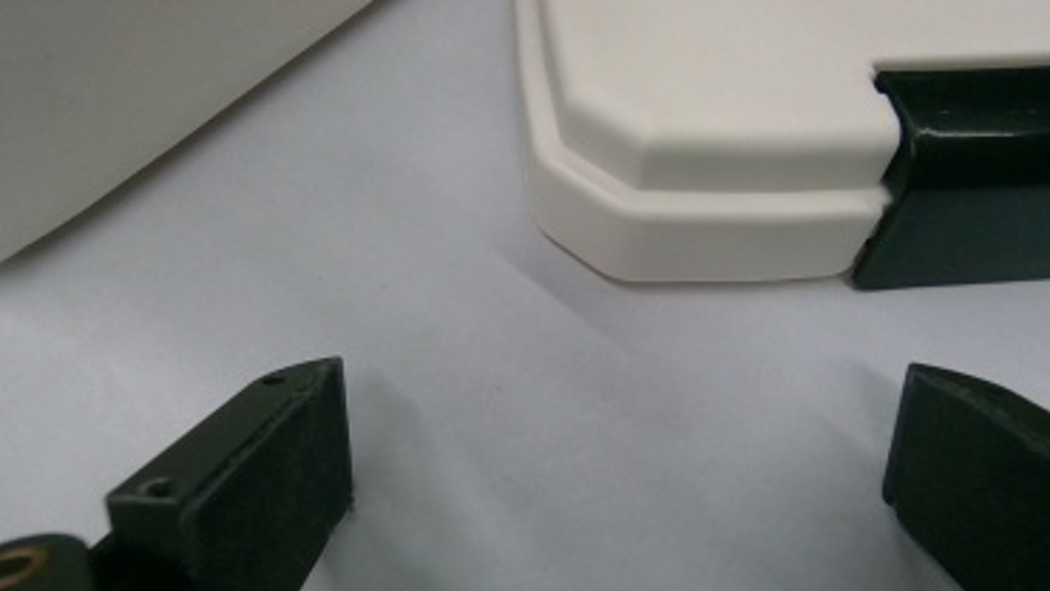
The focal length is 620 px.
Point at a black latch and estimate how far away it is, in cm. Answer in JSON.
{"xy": [1020, 171], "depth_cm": 9.6}
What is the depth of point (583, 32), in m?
0.103
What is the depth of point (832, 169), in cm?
9.6
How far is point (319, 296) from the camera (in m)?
0.115
